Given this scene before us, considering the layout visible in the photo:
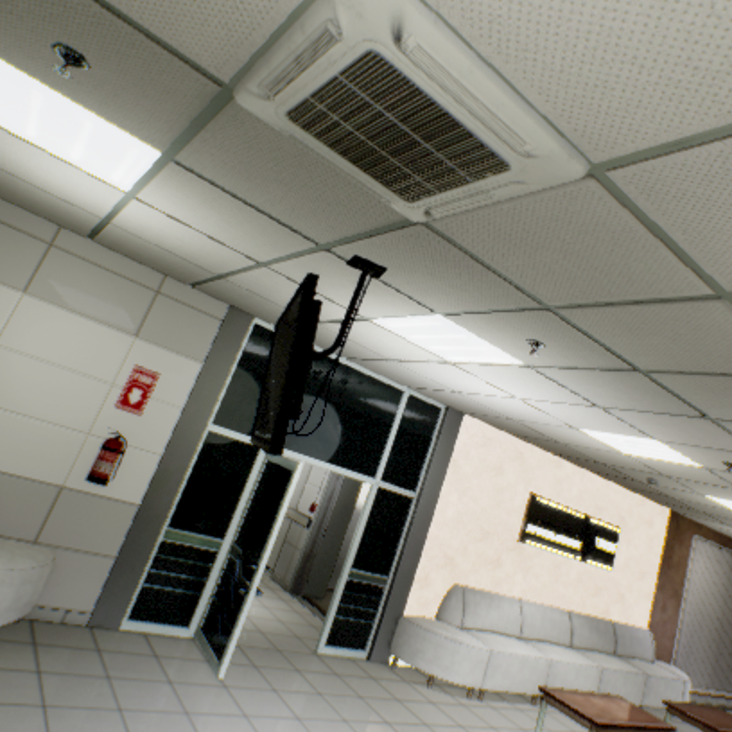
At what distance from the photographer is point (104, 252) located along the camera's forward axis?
5760 mm

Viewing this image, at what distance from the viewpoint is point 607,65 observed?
1411mm

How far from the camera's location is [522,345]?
4073mm

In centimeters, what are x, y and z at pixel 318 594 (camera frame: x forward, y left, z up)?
(975, 70, -362)

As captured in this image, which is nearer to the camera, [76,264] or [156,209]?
[156,209]

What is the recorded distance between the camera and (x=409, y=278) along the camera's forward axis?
3568 mm

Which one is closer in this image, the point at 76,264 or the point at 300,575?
the point at 76,264

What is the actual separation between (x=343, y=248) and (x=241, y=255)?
1230 millimetres

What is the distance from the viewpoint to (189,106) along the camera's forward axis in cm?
247

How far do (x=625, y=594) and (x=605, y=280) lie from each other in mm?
9515

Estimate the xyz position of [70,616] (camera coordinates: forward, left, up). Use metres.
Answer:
(5.79, 2.65, -2.24)

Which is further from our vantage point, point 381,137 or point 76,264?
point 76,264

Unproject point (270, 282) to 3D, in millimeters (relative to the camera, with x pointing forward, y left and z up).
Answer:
(4862, 780, 720)

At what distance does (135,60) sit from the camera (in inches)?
89.1

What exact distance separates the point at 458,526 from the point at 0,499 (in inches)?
209

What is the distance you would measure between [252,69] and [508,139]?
971mm

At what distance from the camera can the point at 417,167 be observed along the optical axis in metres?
2.16

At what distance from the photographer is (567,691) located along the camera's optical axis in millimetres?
6741

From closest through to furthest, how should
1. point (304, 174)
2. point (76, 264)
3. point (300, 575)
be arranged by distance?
point (304, 174)
point (76, 264)
point (300, 575)

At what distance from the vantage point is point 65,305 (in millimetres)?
5621

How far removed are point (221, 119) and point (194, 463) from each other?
452cm

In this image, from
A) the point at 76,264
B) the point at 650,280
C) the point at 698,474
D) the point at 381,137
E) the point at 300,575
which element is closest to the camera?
the point at 381,137

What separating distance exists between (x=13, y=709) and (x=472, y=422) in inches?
226
